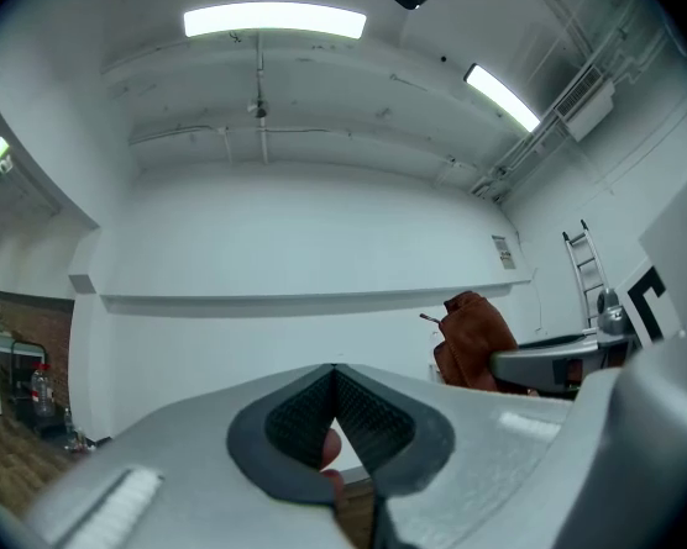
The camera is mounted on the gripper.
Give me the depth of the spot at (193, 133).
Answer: Approximately 1.229 metres
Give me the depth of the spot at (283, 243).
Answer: Approximately 1.477 metres
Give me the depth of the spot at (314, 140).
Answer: Approximately 1.627 metres
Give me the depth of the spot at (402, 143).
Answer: Approximately 1.726 metres
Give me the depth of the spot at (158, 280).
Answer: Approximately 1.096 metres
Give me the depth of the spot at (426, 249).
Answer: Approximately 1.828 metres
